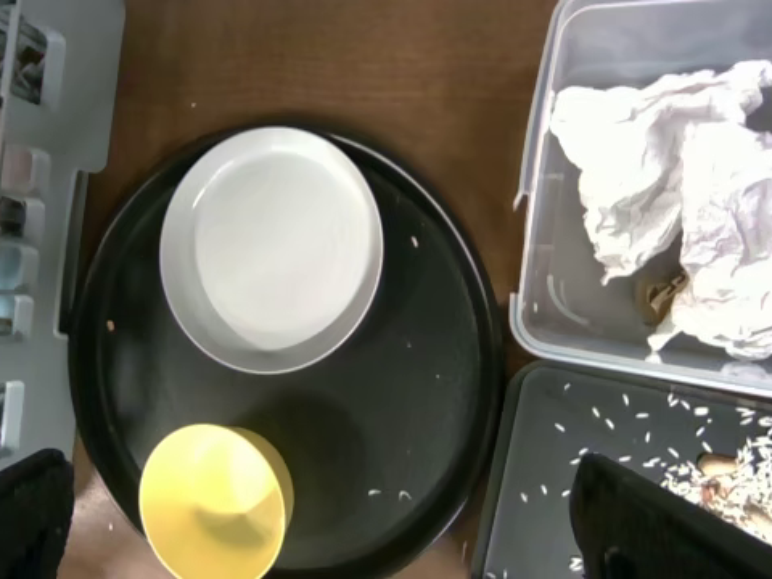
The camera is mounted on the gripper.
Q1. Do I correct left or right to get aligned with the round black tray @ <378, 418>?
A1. right

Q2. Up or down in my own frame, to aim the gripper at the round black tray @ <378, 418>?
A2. down

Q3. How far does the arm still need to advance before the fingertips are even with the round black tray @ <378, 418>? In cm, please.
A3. 23.8

